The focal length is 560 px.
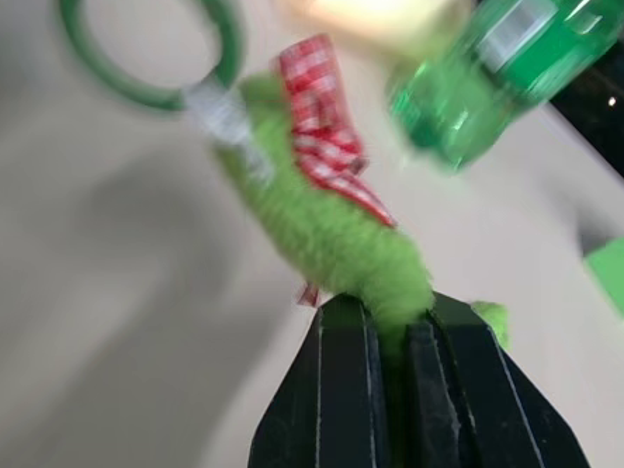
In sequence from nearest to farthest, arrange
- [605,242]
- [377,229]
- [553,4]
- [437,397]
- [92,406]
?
[437,397] < [377,229] < [92,406] < [553,4] < [605,242]

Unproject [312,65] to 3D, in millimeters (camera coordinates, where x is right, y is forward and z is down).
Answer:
(0, 98, -29)

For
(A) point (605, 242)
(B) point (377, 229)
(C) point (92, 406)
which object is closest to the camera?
(B) point (377, 229)

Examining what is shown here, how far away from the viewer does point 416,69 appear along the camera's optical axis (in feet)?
1.02

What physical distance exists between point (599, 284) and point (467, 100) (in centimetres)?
16.9

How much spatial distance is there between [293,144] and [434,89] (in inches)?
8.80

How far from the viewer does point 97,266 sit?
0.15 metres

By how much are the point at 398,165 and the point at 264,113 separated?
0.705 ft

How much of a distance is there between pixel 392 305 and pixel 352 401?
20 millimetres

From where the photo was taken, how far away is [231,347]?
0.16 meters

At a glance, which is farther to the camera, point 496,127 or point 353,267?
point 496,127

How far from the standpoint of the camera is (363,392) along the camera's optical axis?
66 millimetres

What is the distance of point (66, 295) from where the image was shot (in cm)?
14.5

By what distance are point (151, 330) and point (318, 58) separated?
0.09 m

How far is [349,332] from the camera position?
0.250ft

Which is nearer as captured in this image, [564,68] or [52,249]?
[52,249]

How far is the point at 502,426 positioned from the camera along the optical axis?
61 millimetres

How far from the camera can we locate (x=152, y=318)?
15.4cm

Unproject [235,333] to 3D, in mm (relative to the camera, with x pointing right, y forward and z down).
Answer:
(-23, 165, 30)

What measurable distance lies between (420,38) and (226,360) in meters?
0.26

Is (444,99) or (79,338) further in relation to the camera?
(444,99)

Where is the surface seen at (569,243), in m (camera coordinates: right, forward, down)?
(0.183, 0.389, 0.007)

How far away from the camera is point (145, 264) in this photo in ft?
0.53
